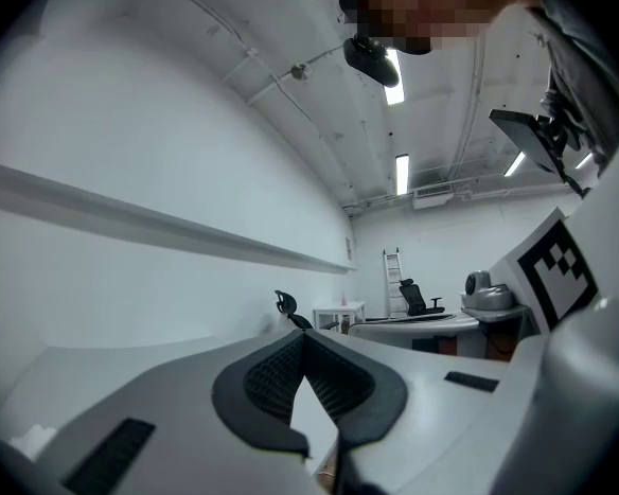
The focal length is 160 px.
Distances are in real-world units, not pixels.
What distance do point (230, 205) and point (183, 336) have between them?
98.8 centimetres

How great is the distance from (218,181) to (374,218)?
13.716 feet

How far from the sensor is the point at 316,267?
2.500 meters

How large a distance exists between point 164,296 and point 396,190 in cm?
380.2

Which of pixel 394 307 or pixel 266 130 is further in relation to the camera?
pixel 394 307

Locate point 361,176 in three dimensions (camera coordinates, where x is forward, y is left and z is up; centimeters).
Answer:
(323.9, -113.8, 153.9)

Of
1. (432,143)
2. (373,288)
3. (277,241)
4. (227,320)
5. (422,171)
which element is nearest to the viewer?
(227,320)

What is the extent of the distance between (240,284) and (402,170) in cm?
290.5

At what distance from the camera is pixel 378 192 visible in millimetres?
3814

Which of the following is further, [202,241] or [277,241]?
[277,241]

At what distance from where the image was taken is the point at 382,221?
4264 mm

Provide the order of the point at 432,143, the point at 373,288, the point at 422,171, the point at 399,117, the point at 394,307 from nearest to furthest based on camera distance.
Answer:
the point at 399,117, the point at 432,143, the point at 422,171, the point at 394,307, the point at 373,288

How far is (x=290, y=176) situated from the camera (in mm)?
2028

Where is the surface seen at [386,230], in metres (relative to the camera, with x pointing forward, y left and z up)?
(4.155, -2.100, 0.471)

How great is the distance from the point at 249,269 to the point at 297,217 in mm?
915

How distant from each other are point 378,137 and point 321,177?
1255 mm

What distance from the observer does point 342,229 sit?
369.8 cm

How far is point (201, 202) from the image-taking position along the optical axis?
3.015 ft

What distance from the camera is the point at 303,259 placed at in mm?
2207

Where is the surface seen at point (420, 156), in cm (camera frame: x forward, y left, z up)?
(266.9, -225.8, 186.3)

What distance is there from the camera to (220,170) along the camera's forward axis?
3.556 ft

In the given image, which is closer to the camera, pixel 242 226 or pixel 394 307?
pixel 242 226

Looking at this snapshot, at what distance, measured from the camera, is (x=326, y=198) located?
10.262 feet
